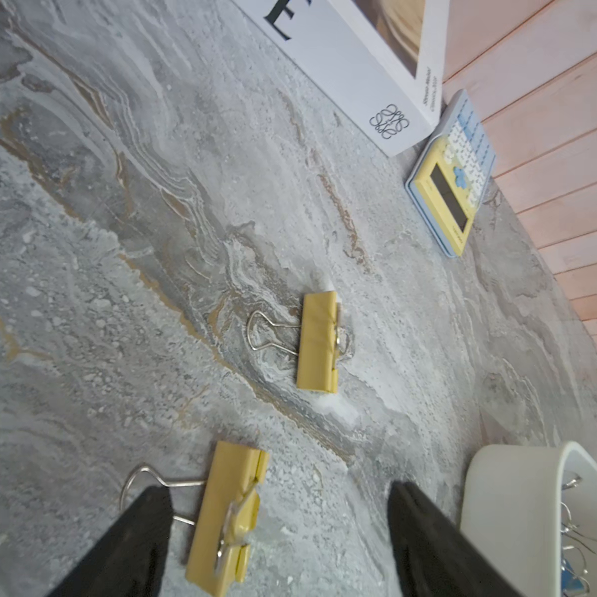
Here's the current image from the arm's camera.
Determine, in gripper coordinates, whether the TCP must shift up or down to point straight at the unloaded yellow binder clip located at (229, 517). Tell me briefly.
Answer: Go down.
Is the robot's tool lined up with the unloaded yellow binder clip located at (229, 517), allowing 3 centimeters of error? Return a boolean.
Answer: false
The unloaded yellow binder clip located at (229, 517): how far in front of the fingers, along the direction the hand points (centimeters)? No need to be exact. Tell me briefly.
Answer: About 2 centimeters along the axis.
